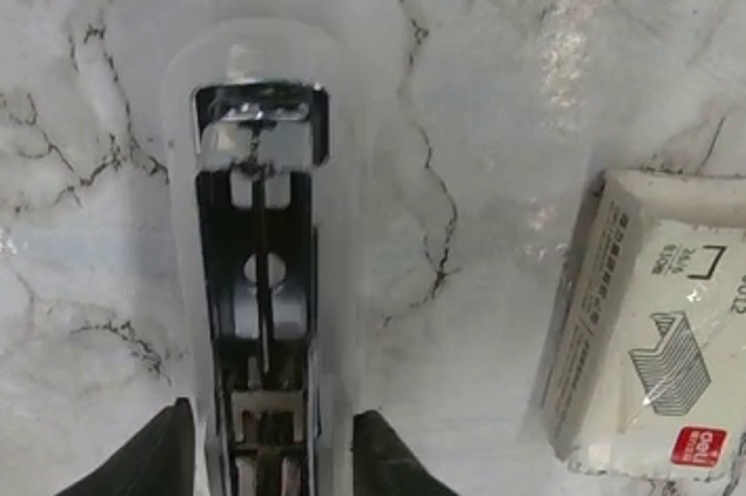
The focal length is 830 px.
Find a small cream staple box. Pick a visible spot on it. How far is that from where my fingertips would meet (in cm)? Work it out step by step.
Where the fingertips would meet: at (272, 427), depth: about 14.9 cm
Small cream staple box: at (696, 272), depth: about 13.0 cm
Forward = object depth - fingertip depth = 13.0 - 14.9 = -1.9 cm
Right of the fingertips: about 6.8 cm
Down from the fingertips: about -2.7 cm
Straight-line distance = sqrt(forward^2 + right^2 + down^2) = sqrt((-1.9)^2 + 6.8^2 + (-2.7)^2) = 7.6 cm
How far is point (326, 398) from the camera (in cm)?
13.5
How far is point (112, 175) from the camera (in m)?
0.140
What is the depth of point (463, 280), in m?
0.150
